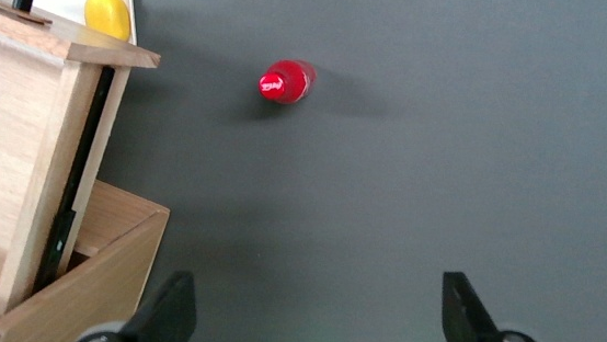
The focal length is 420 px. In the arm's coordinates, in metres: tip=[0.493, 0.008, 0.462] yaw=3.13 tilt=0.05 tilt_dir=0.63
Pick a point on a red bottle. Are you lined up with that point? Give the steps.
Red bottle: at (287, 80)
Spot straight below the gripper: (347, 120)
Offset right in the image ≈ -0.058 m
Offset up in the image ≈ 0.065 m
Image right, in the arm's axes = (cos(yaw), sin(yaw)) = (cos(3.13), sin(3.13)) = (-1.000, 0.012)
Image up, in the arm's axes = (-sin(yaw), cos(yaw)) = (-0.012, -1.000)
Move = offset right * image right + offset up * image up = -0.058 * (-1.000, 0.012) + 0.065 * (-0.012, -1.000) = (0.057, -0.066) m
Target = tip + move = (0.493, 0.008) + (0.057, -0.066) = (0.550, -0.058) m
Length of the move = sqrt(0.057^2 + (-0.066)^2) = 0.087 m
Lined up (within 0.02 m)? 0.087 >= 0.02, so no
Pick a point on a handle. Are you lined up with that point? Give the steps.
Handle: at (22, 2)
Spot straight below the gripper: (347, 120)
Offset right in the image ≈ -0.267 m
Offset up in the image ≈ 0.138 m
Image right, in the arm's axes = (cos(yaw), sin(yaw)) = (cos(3.13), sin(3.13)) = (-1.000, 0.012)
Image up, in the arm's axes = (-sin(yaw), cos(yaw)) = (-0.012, -1.000)
Move = offset right * image right + offset up * image up = -0.267 * (-1.000, 0.012) + 0.138 * (-0.012, -1.000) = (0.265, -0.141) m
Target = tip + move = (0.493, 0.008) + (0.265, -0.141) = (0.758, -0.133) m
Length of the move = sqrt(0.265^2 + (-0.141)^2) = 0.300 m
Lined up (within 0.02 m)? 0.300 >= 0.02, so no
